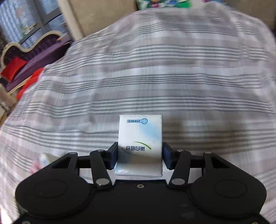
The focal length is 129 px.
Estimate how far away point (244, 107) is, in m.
0.236
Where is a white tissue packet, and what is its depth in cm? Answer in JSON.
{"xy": [140, 138], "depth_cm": 12.5}
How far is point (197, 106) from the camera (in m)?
0.253
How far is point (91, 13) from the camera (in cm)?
48.1
